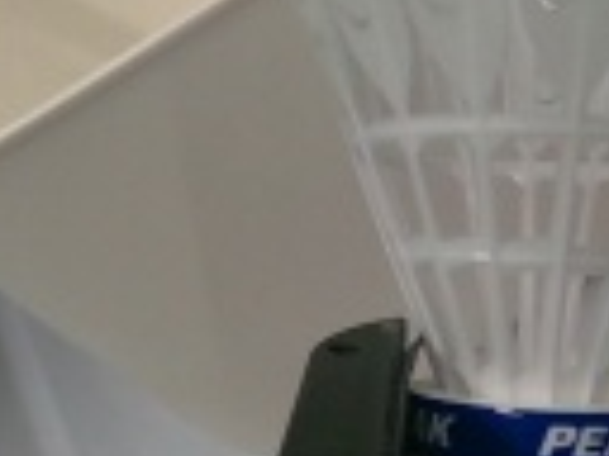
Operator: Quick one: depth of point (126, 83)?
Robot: around 16.5 centimeters
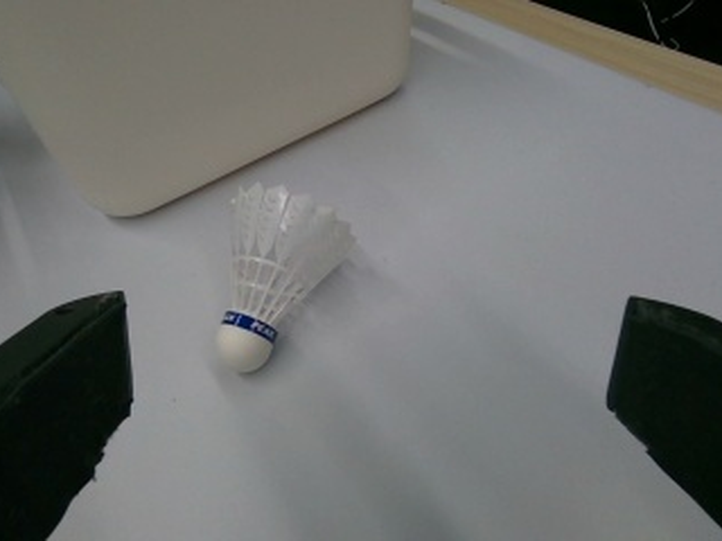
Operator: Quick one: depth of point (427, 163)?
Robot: around 31.1 centimeters
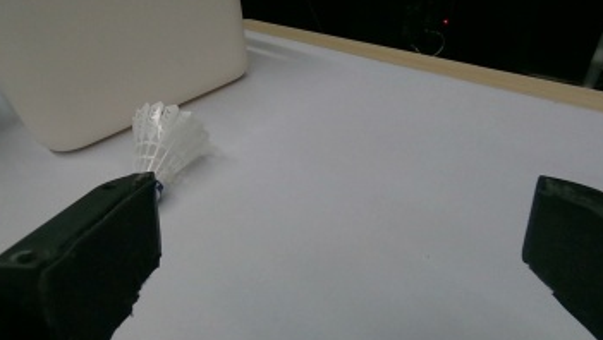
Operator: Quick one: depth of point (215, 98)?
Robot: around 42.0 centimeters
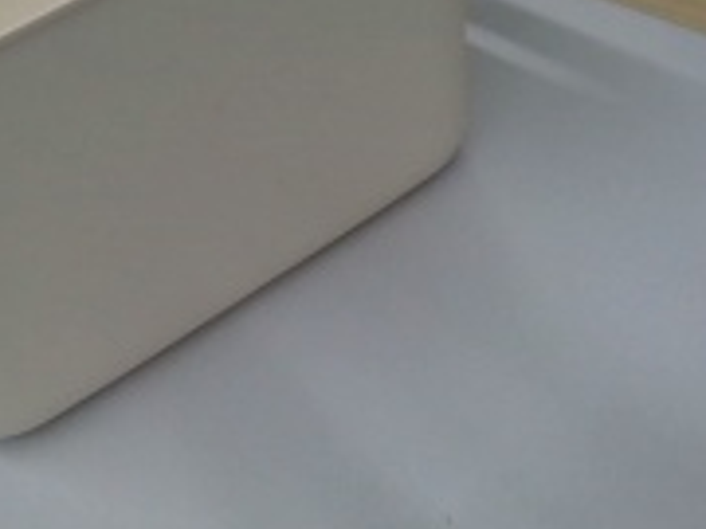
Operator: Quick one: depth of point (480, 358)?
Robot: around 29.7 centimeters
